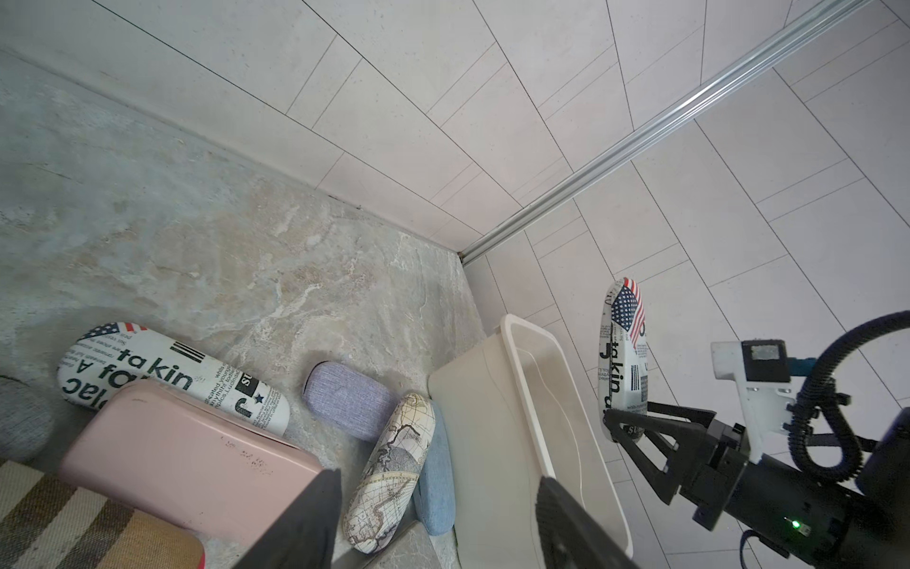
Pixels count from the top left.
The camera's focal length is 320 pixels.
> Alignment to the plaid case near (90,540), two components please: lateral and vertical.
Left: 0.192 m, then down: 0.099 m.
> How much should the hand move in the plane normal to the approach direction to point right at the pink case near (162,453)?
Left: 0.186 m, then down: 0.093 m.
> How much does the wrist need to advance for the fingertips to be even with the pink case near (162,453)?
0.083 m.
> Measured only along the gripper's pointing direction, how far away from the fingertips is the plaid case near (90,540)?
0.036 m.
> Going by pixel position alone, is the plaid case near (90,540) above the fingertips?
No.
